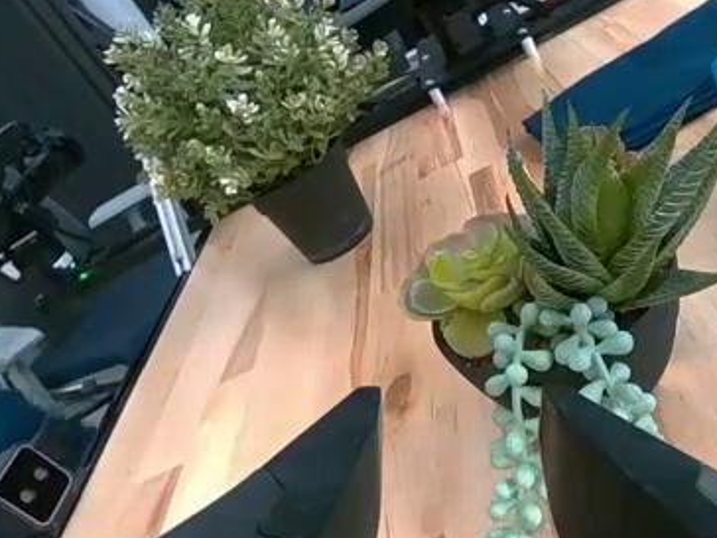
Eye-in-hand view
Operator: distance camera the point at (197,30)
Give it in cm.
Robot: The depth is 42.8 cm.
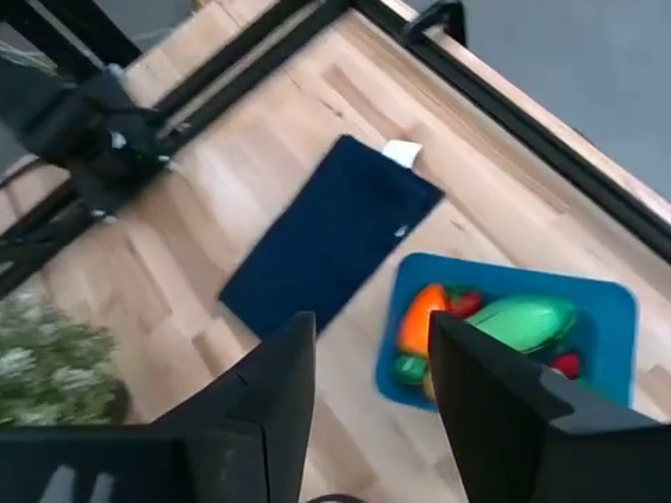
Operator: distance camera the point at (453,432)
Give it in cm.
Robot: The depth is 8.9 cm.
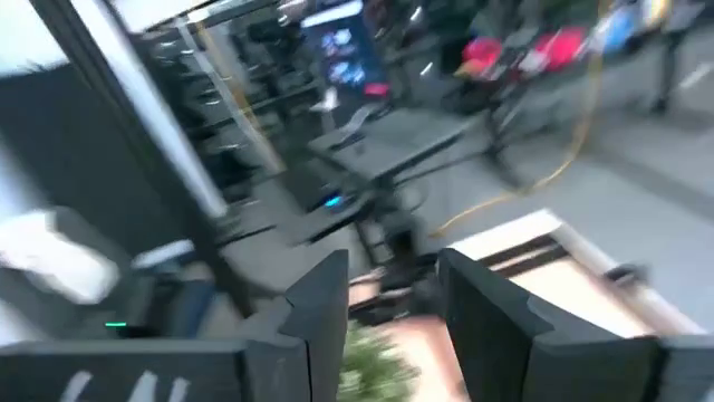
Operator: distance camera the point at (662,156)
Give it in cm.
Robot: The depth is 244.4 cm.
